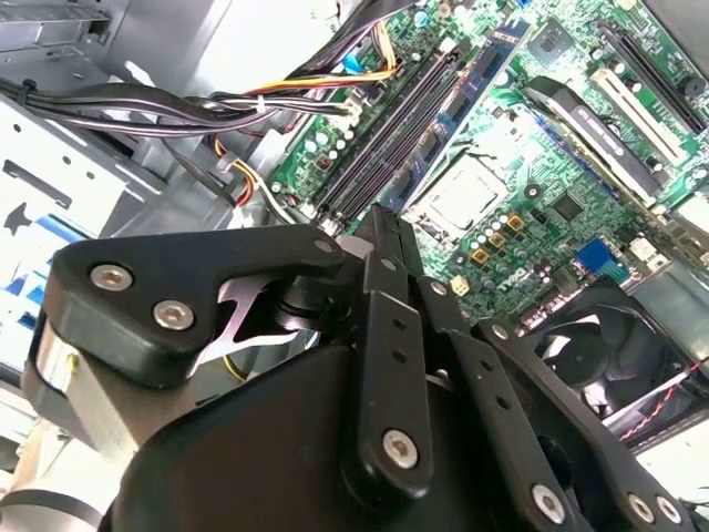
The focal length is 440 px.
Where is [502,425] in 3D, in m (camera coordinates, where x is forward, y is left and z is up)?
(0.077, -0.026, -0.029)

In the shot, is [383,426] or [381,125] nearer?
[383,426]

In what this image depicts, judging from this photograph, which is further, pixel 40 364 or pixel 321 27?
pixel 321 27

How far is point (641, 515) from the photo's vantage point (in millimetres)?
76

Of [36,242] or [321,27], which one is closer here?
[36,242]

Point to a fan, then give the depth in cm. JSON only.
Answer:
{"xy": [598, 345], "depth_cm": 27.4}

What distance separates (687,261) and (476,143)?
0.158 m

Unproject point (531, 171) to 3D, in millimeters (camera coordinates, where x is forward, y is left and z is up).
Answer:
(315, -129, 67)

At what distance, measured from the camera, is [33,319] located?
21.3 centimetres

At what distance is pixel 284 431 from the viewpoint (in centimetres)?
6.6

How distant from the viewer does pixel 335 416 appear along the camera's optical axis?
7.2 cm

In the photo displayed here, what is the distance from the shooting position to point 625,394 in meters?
0.242

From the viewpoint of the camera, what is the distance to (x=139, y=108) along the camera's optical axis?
0.207 m

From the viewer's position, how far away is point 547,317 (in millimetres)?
321

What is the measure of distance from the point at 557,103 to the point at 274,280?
196 millimetres

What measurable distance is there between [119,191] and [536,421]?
172 mm

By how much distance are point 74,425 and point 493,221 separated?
1.008ft

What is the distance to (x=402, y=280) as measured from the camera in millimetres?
116
